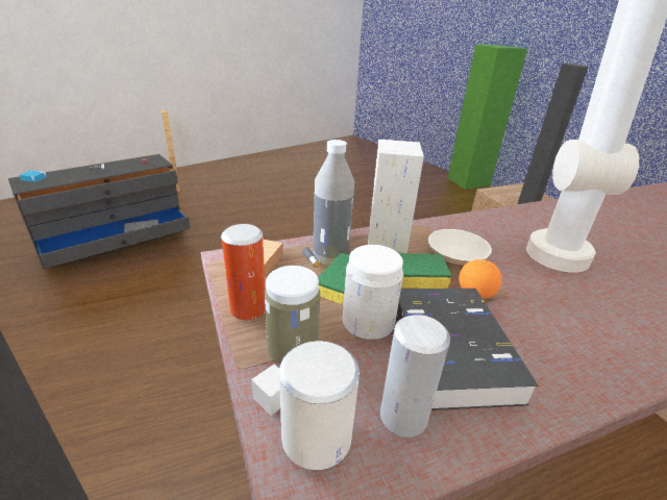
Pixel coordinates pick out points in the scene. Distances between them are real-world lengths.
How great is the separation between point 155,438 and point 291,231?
1524 mm

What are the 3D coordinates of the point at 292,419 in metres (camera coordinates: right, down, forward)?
(-0.038, 0.155, 0.365)

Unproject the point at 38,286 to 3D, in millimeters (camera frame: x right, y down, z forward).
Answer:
(-1503, 188, 2034)

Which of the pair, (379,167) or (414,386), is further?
(379,167)

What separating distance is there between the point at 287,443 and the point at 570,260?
59.1cm

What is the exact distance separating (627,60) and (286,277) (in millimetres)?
593

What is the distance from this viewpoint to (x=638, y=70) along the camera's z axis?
0.591m

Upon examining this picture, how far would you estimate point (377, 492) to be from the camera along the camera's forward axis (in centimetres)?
38.4

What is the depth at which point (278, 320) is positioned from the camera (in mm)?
465

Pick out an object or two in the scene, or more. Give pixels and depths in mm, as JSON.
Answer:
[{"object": "can", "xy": [318, 403], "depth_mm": 341}, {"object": "block", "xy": [268, 390], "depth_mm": 438}, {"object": "bottle", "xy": [332, 205], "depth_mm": 648}, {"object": "jar", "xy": [372, 291], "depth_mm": 506}]

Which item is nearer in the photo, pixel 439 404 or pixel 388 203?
pixel 439 404

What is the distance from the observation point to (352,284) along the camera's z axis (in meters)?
0.518

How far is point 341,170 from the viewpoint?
0.632m

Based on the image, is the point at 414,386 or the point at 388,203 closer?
the point at 414,386

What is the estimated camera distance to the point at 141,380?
5.167ft

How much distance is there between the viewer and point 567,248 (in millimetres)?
726

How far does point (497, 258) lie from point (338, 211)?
33.0 centimetres

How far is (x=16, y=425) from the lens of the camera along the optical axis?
676 mm
